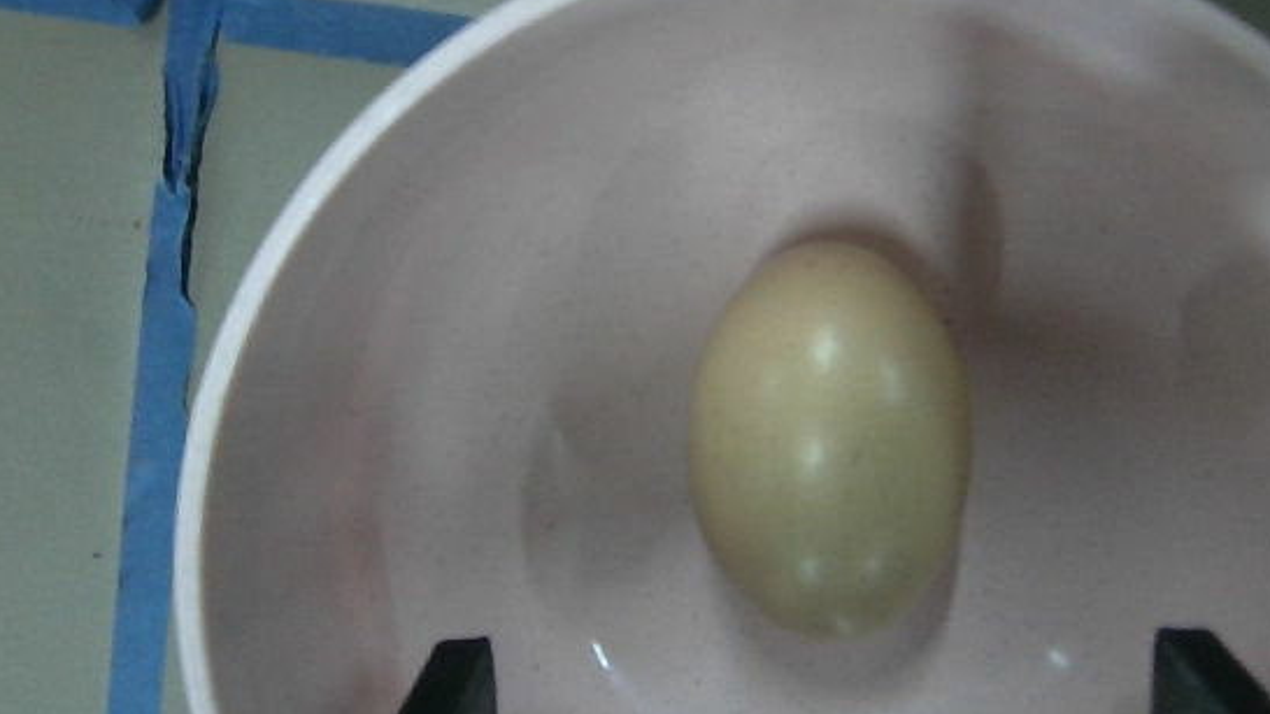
how long the egg at (831, 436) is? Use meters. Tell me briefly.
The object referred to as the egg at (831, 436) is roughly 0.058 m long.
Teleop here, how wide is the egg at (831, 436) so I can set the jaws? Use meters. Tell me briefly.
The egg at (831, 436) measures 0.041 m across.
So how far away from us is the bowl at (284, 391) in this picture? Use meters. Tell me briefly.
The depth of the bowl at (284, 391) is 0.128 m.
I'd like to know the distance between the egg at (831, 436) and the bowl at (284, 391). Use meters. Tell me briefly.
The distance separating the egg at (831, 436) and the bowl at (284, 391) is roughly 0.072 m.
